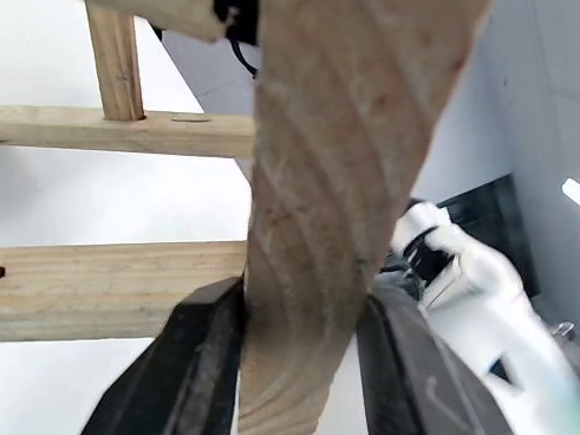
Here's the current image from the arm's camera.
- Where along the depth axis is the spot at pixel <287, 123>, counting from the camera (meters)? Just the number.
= 0.062
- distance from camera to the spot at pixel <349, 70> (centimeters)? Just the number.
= 5.8
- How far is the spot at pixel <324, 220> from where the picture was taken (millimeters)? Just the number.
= 69
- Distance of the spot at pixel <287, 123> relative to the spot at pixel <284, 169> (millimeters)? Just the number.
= 8
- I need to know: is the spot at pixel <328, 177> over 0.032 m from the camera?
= yes
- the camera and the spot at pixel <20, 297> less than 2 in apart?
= no
